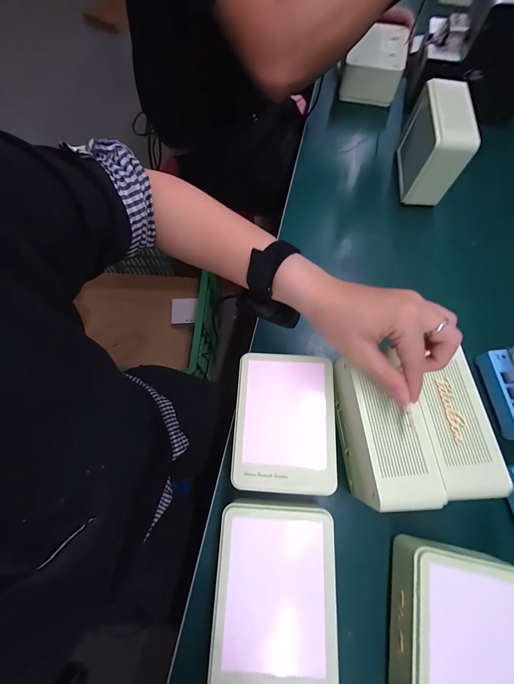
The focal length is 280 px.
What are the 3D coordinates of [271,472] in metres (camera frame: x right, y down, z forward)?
(0.015, 0.129, 0.278)

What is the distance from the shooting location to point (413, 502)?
0.746 ft

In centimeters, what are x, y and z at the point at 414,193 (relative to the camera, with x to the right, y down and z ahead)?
(24.1, -22.7, 43.3)

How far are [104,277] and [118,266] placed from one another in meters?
0.068

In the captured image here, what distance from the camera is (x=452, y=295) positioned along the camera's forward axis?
0.465 meters

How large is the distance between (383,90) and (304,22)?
0.264 m

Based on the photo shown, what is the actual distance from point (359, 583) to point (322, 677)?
0.090 metres

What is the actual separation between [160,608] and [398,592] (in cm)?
39.7

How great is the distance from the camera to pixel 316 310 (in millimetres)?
238

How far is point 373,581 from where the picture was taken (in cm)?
29.0

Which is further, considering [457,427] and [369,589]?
[369,589]

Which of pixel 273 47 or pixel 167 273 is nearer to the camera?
pixel 273 47

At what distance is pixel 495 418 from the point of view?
0.342 m

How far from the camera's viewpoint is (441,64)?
1.558 ft

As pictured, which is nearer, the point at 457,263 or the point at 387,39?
the point at 457,263

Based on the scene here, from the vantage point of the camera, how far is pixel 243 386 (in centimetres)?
31.0

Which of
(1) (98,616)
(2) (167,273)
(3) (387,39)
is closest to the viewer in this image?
(1) (98,616)

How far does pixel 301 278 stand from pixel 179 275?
3.025 ft

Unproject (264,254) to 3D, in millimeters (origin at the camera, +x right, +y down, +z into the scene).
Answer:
(6, -78, 254)

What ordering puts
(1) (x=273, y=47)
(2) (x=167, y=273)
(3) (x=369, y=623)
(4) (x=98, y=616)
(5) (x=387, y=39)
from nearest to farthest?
1. (3) (x=369, y=623)
2. (1) (x=273, y=47)
3. (4) (x=98, y=616)
4. (5) (x=387, y=39)
5. (2) (x=167, y=273)

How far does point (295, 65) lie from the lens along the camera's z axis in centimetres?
38.1

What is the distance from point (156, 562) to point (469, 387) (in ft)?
1.842

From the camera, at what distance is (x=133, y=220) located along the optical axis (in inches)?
9.84
